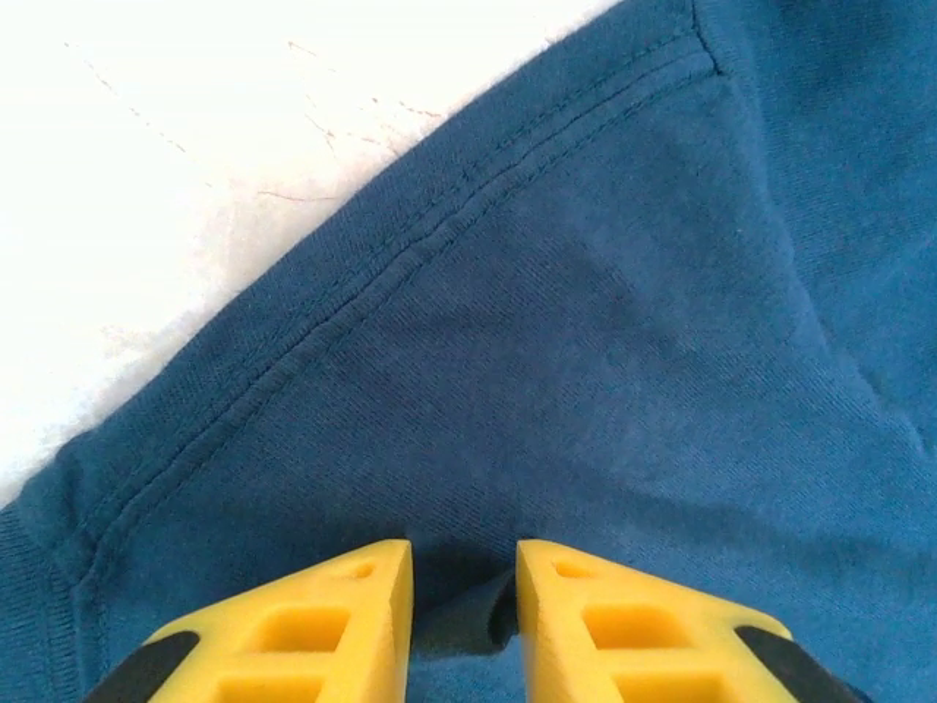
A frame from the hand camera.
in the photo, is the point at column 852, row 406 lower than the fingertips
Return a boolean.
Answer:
False.
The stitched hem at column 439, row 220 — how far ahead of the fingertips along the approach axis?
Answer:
0.024 m.
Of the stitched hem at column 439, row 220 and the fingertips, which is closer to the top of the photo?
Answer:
The stitched hem at column 439, row 220.
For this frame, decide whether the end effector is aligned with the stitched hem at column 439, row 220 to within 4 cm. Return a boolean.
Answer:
False
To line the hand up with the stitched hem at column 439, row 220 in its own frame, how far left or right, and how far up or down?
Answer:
Left by 0.004 m / up by 0.051 m.
